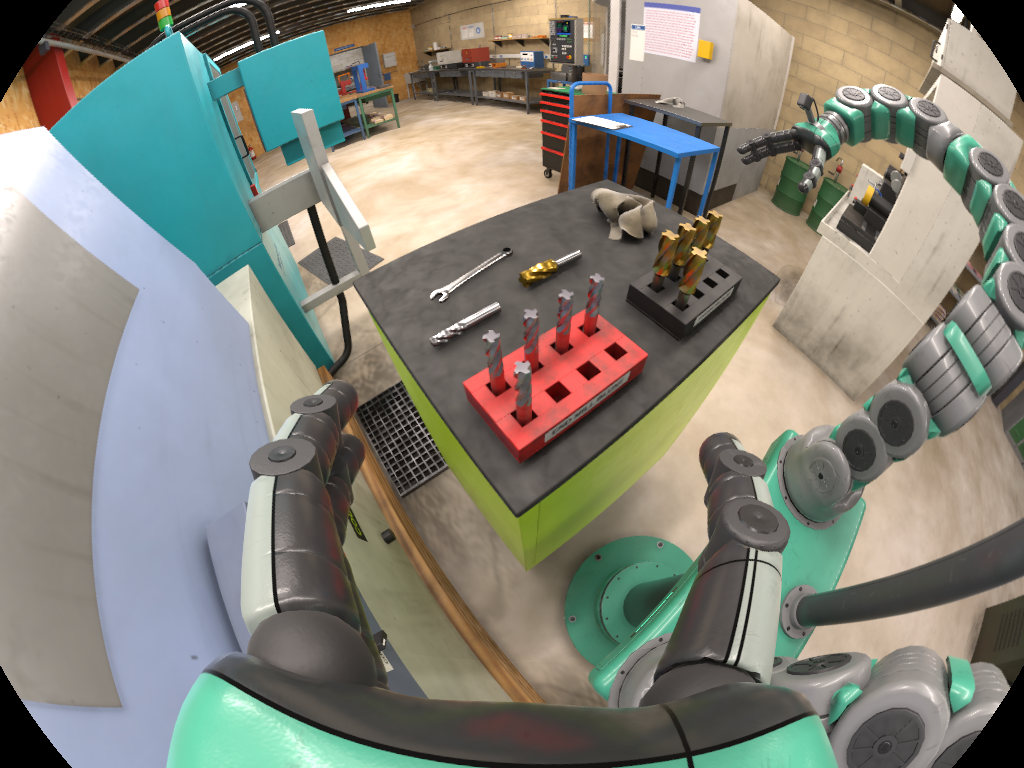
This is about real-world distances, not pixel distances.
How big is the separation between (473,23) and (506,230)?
877.4cm

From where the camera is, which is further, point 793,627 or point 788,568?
point 788,568

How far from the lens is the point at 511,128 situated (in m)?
4.340

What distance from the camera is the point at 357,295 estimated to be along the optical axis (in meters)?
2.128

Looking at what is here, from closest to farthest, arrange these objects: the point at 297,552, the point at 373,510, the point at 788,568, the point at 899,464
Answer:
1. the point at 297,552
2. the point at 788,568
3. the point at 373,510
4. the point at 899,464

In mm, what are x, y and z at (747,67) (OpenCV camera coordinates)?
(1884, -2532, 1527)

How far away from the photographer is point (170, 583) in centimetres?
17.6

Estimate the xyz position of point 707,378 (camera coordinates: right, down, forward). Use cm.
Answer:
(39.5, -1.1, 63.7)

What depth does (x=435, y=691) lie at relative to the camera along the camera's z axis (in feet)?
1.434

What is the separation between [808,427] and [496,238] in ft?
6.088

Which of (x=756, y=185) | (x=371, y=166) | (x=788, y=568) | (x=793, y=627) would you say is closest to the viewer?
(x=793, y=627)

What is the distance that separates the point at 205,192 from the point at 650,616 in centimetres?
169.2

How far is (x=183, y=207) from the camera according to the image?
75.1 cm

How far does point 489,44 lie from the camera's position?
5020 millimetres

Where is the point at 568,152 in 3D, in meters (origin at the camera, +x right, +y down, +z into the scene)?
(0.399, -1.636, 2.097)

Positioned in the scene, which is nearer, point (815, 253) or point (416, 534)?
point (416, 534)

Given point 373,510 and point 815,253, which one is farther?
point 815,253

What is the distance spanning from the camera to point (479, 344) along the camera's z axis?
466mm

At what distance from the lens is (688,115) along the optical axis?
65.66 inches

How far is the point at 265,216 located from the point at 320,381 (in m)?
0.789

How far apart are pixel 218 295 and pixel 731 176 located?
3.843 metres

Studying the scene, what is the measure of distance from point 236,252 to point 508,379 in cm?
135.1

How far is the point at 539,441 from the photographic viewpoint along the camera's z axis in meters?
0.356
